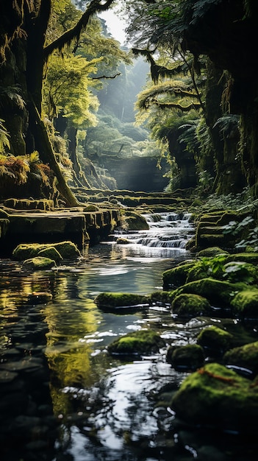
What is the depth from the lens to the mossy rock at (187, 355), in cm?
334.2
